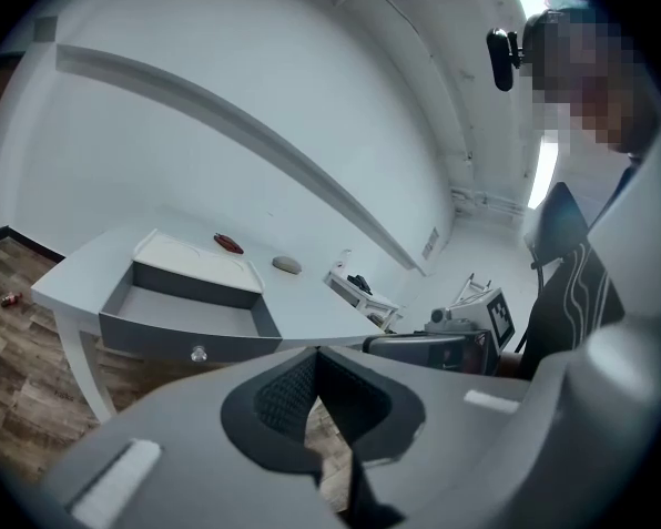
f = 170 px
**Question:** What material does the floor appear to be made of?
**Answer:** The floor appears to be made of wood or wood-look planks.

**Question:** Depth of the point at (290, 158) from the viewer (inches)? Reply in plain English.
**Answer:** Measured from the camera, the point at (290, 158) is 44.3 inches away.

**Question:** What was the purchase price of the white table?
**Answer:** The photo cannot show that.

**Question:** Range to the drawer at pixel (187, 316) (inches)? Reply in plain English.
**Answer:** From where the picture was taken, the drawer at pixel (187, 316) is about 8.5 inches away.

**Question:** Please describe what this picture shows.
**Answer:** A wide-angle view past a grey and black gripper shows a white table with an open grey drawer and two small objects on top, in a white-walled room with a person at the right edge.

